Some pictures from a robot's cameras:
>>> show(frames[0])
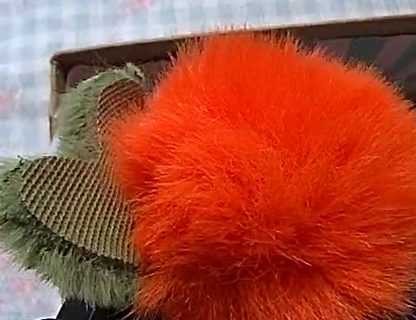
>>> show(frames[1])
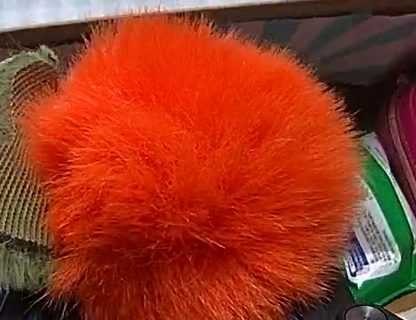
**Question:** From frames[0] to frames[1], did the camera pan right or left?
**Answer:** right

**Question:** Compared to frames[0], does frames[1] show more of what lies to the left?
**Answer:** no

